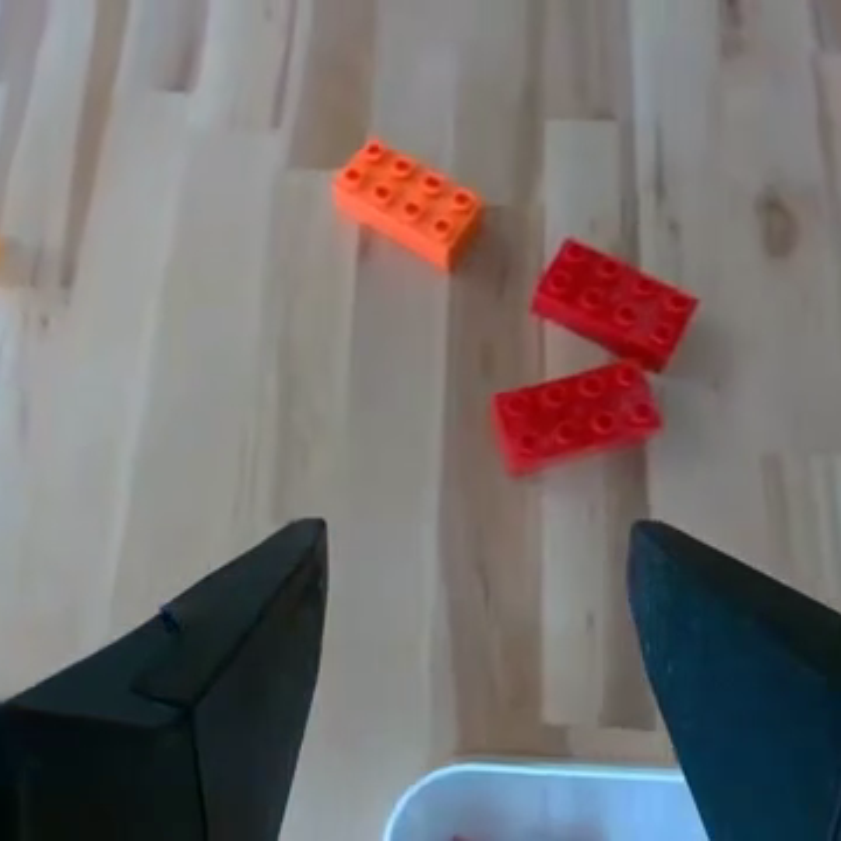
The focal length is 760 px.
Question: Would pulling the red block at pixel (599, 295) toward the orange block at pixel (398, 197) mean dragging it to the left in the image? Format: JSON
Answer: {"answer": "yes"}

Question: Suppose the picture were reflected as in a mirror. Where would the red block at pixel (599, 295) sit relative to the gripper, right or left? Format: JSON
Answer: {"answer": "left"}

